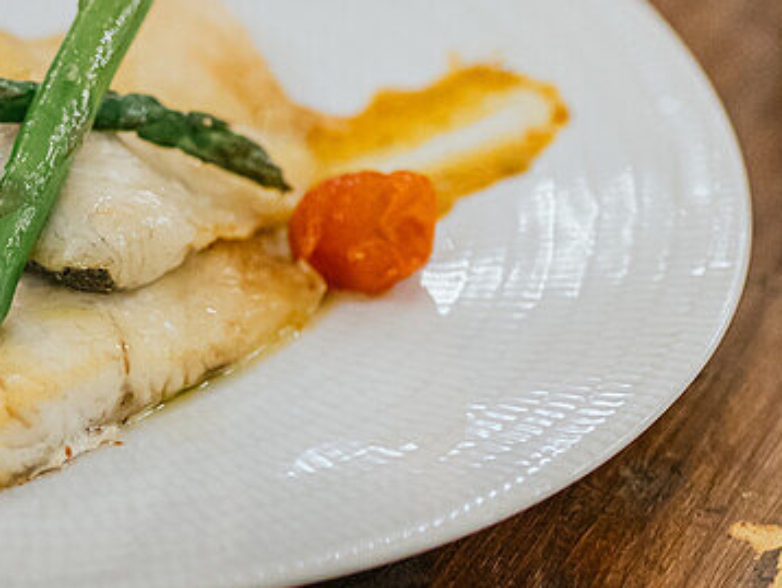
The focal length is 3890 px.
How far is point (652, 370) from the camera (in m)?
0.784
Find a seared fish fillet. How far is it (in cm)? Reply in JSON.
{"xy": [57, 346], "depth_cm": 77.7}
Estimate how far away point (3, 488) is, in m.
0.760
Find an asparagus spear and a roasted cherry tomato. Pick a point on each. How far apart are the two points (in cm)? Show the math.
Asparagus spear: pixel (51, 138), depth ≈ 80.7 cm
Roasted cherry tomato: pixel (368, 228), depth ≈ 81.9 cm
Difference across the image ≈ 6.9 cm
Depth difference = 81.9 − 80.7 = 1.2 cm
Distance = √(difference across the image² + depth difference²) = √(6.9² + 1.2²) = 7.0 cm
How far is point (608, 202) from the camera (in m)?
0.837
